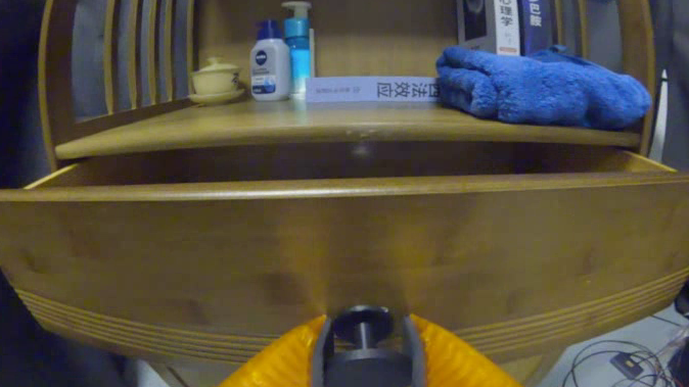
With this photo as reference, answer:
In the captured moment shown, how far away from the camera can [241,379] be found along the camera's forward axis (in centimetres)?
8.8

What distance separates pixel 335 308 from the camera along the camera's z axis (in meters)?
0.135

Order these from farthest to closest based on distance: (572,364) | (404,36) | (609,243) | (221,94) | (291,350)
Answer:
(572,364) → (404,36) → (221,94) → (609,243) → (291,350)

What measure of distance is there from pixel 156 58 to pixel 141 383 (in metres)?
0.959

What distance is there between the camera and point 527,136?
0.210 metres

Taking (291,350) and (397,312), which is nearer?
(291,350)

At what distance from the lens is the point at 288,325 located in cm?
13.8

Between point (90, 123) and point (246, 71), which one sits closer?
point (90, 123)

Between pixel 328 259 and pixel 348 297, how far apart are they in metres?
0.023

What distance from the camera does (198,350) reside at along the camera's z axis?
141mm

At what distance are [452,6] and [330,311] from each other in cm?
56.7

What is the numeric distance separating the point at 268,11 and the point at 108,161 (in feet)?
1.301

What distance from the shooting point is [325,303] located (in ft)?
0.440

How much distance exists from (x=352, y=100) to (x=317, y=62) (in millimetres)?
184

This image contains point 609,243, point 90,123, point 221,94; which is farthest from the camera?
point 221,94

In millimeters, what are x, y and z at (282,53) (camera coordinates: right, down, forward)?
(-88, -219, 417)

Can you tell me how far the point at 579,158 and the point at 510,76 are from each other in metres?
0.144

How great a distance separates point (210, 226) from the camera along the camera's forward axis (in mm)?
122

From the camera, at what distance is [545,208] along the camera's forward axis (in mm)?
122

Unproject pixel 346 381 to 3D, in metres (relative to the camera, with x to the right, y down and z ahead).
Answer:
(-0.001, 0.081, 0.107)

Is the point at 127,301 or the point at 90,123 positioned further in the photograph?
the point at 90,123

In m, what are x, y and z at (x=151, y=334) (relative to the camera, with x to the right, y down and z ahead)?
(-0.103, 0.084, 0.140)

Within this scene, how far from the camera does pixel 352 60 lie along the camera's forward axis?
50.8cm
